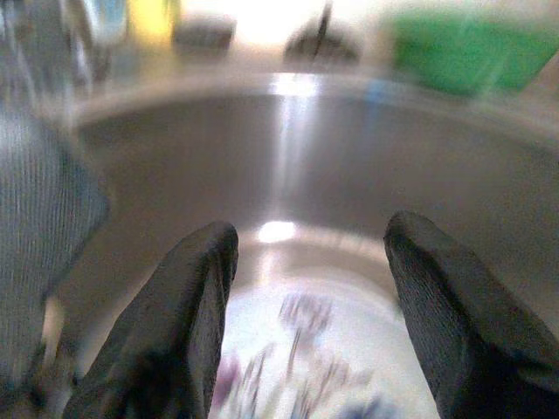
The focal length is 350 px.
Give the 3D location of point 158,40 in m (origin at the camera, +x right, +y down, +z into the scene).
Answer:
(-0.115, -0.155, 0.333)

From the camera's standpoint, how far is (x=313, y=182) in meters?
0.317

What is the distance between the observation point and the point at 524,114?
0.265 m

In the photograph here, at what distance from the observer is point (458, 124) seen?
26.9 centimetres

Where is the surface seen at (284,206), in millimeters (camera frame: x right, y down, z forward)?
(4, 3, 324)

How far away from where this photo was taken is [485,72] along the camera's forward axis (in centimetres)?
25.8

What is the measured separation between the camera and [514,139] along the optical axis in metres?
0.248

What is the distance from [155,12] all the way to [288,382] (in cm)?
32.7

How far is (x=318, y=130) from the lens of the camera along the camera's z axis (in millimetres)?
302

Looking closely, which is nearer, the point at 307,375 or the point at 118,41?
the point at 307,375

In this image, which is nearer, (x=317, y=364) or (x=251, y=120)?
(x=317, y=364)

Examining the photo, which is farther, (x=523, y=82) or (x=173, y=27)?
(x=173, y=27)

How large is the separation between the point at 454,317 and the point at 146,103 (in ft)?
0.838

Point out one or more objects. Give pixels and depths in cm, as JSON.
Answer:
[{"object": "plate", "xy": [306, 367], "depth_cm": 22.7}]

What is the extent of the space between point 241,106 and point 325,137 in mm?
76

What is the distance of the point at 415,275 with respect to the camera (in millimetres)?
80

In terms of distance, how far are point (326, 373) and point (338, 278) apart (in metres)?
0.091

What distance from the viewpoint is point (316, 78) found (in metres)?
0.312
